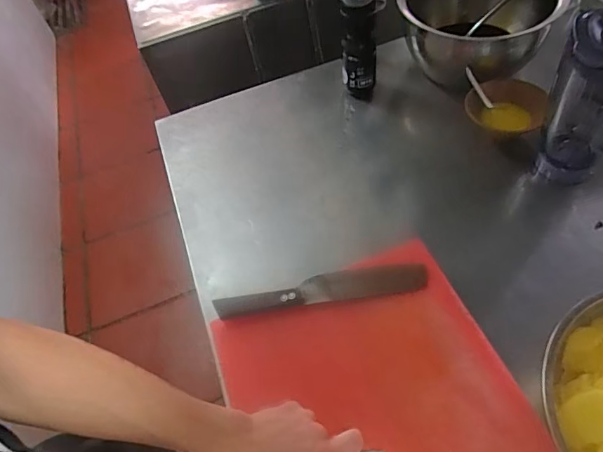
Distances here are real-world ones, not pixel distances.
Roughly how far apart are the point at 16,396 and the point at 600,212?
0.862 metres

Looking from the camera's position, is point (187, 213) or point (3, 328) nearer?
point (3, 328)

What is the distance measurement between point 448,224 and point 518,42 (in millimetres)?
412

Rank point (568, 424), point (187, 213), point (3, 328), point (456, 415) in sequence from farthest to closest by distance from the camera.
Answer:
point (187, 213) → point (456, 415) → point (568, 424) → point (3, 328)

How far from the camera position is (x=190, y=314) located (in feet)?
5.864

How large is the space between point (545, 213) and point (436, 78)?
1.280 ft

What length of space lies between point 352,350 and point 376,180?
36.1 cm

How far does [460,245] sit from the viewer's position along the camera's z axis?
29.30 inches

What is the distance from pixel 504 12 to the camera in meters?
1.013

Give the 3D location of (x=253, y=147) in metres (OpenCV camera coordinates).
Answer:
(-0.103, -0.168, 0.941)

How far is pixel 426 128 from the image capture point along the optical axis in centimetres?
96.0

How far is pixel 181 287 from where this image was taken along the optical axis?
1.829 m

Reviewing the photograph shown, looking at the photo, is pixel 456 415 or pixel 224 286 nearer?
pixel 456 415

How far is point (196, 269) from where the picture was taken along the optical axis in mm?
764

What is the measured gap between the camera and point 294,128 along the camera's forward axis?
38.07 inches

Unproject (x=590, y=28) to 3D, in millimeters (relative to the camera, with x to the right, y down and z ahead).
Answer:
(423, -291, 631)

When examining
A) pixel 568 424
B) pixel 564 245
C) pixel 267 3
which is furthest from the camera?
pixel 267 3

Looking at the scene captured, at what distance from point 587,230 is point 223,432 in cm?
66.8

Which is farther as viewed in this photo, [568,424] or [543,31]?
[543,31]

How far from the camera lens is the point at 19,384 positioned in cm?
36.8

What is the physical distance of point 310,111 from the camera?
1012mm

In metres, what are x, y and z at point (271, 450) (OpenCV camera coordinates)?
(-0.029, 0.215, 0.432)

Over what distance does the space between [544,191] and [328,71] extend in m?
0.560
